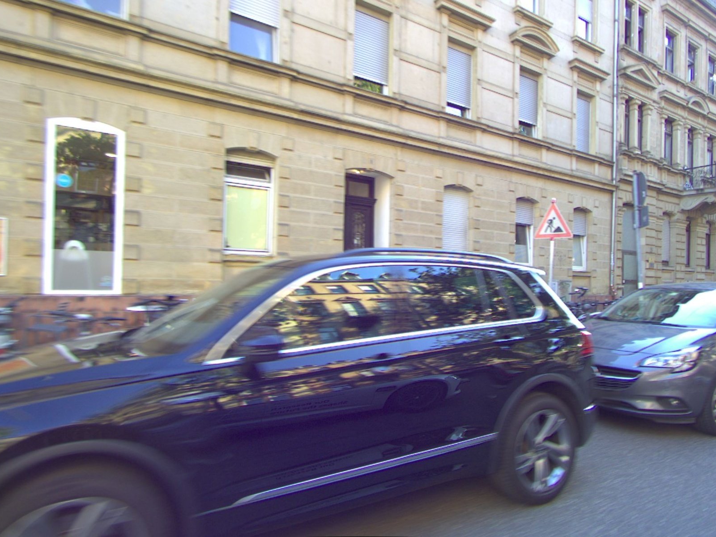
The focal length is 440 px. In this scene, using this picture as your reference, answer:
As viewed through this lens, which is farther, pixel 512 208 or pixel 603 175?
pixel 603 175

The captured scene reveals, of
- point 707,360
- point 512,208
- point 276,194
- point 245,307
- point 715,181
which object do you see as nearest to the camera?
point 245,307

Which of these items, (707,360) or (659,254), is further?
(659,254)

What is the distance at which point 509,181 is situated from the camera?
1300 centimetres

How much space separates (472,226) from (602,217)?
21.1ft

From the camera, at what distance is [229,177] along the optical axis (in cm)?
906

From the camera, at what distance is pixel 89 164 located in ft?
35.1

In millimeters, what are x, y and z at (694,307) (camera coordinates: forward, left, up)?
(6037, -4669, -523)

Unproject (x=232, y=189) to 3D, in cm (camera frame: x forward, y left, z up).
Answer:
(911, 258, 157)

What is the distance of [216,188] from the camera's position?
28.3ft

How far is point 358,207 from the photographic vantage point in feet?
38.2

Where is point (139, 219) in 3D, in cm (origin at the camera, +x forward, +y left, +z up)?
(798, 393, 85)

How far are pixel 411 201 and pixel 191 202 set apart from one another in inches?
208

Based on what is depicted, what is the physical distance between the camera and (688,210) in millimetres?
19011

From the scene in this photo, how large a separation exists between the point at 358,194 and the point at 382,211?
853mm

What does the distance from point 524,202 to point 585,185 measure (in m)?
3.04

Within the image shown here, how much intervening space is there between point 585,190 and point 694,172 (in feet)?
26.8

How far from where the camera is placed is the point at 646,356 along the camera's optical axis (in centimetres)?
440

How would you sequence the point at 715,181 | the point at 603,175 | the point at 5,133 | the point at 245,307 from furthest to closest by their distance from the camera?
the point at 715,181 → the point at 603,175 → the point at 5,133 → the point at 245,307

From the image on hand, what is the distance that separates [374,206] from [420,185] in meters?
1.27

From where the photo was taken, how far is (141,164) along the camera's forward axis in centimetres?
798

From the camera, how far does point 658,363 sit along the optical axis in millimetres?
4152

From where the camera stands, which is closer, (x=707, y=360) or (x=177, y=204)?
(x=707, y=360)
